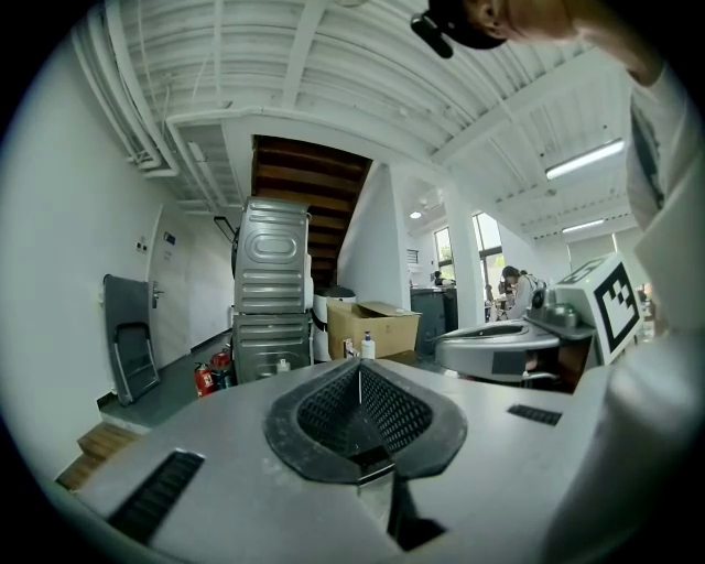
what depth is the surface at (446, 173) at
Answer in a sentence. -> It's 5.3 feet away.
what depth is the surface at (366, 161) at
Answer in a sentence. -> It's 5.3 feet away.
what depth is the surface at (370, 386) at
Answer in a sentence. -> It's 0.3 feet away.
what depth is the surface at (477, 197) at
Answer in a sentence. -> It's 6.8 feet away.
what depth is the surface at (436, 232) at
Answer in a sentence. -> It's 18.4 feet away.
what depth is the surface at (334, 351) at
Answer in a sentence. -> It's 3.7 feet away.
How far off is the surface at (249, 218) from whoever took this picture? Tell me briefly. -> Approximately 3.2 feet.
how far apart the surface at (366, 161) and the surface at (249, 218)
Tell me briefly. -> Estimated: 4.6 feet.
